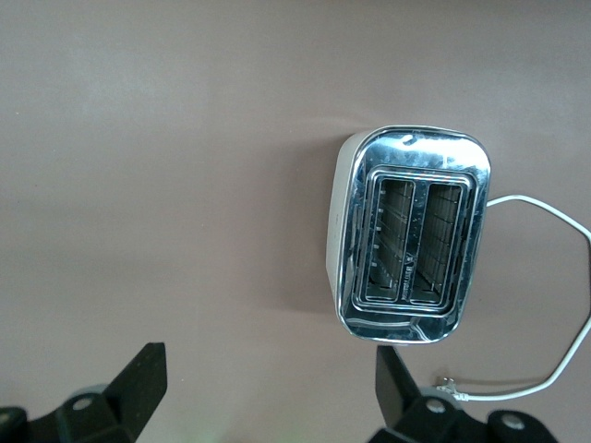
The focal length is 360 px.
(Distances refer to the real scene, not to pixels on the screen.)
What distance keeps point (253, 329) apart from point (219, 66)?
0.423 m

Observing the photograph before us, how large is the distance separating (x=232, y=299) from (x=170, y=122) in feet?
0.979

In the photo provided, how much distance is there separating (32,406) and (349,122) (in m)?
0.744

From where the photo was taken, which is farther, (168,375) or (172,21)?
(168,375)

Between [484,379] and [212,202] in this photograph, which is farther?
[484,379]

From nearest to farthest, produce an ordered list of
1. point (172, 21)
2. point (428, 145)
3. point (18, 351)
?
1. point (428, 145)
2. point (172, 21)
3. point (18, 351)

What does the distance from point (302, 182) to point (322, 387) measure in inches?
14.44

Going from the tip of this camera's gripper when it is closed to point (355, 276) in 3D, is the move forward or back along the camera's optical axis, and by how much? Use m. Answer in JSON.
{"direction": "forward", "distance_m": 0.236}

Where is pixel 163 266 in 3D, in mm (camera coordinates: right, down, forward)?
(-220, 71, 585)

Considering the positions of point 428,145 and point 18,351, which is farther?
point 18,351

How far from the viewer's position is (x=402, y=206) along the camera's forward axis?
0.403 metres

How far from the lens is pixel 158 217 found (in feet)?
1.863

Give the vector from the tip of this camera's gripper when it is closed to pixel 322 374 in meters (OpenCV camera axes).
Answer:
(0.055, 0.208, 0.466)

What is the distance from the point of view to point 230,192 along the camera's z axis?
0.560 meters

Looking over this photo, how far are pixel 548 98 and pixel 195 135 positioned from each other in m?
0.533

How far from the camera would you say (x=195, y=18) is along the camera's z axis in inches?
19.98

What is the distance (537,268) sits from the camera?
586mm

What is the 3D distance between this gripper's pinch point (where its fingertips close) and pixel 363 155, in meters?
0.255

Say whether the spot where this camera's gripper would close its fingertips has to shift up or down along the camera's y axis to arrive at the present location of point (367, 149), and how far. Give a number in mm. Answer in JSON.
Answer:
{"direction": "up", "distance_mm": 135}

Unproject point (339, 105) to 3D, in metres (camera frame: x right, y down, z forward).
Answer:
(0.062, -0.175, 0.532)

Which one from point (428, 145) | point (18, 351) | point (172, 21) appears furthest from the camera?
point (18, 351)

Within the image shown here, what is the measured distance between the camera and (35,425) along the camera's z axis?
10.4 cm

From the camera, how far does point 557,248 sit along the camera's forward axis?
0.579 m

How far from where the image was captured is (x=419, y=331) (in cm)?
40.8

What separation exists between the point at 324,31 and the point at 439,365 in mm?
579

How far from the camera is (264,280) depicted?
59.1cm

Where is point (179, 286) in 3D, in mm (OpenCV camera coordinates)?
(-197, 106, 593)
